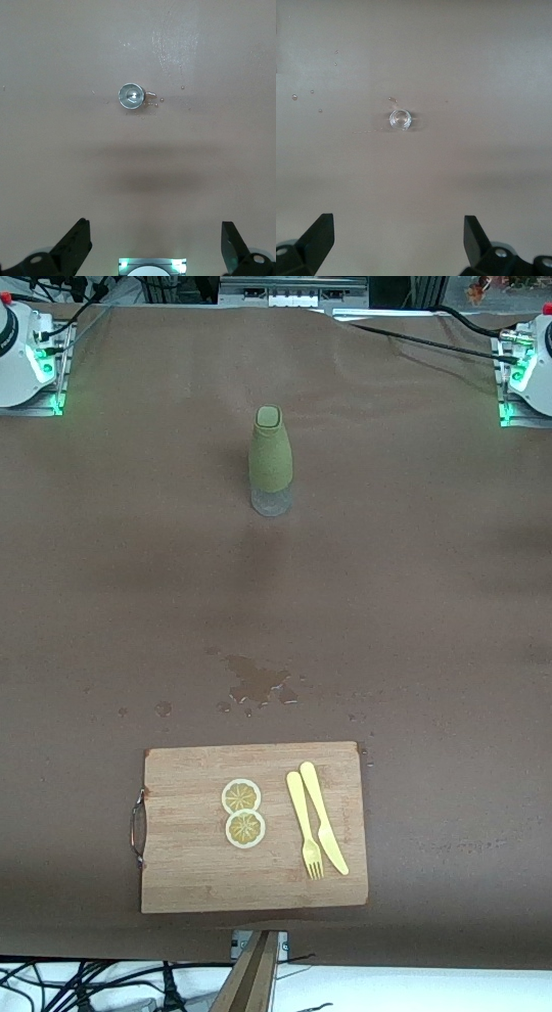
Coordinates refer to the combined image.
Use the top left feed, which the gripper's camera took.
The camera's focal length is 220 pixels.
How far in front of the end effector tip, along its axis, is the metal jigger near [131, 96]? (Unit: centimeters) 27.3 centimeters.
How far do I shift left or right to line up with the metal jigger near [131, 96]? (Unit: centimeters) Left: 6.6 centimeters.
